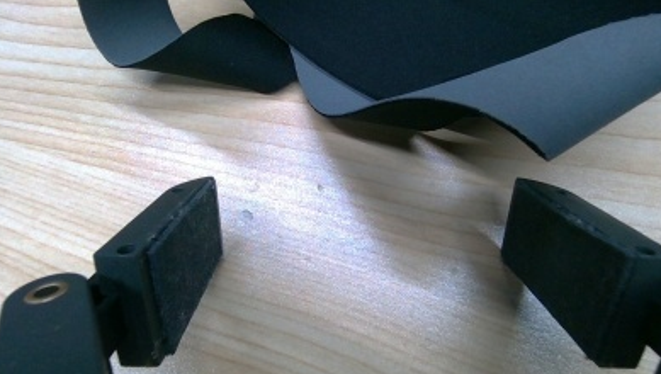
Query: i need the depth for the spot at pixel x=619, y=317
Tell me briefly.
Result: The depth is 62 mm.
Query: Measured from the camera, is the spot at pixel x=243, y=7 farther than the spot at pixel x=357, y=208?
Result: Yep.
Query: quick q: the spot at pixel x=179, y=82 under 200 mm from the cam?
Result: Yep.
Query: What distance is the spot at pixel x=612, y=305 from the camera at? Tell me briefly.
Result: About 62 mm.
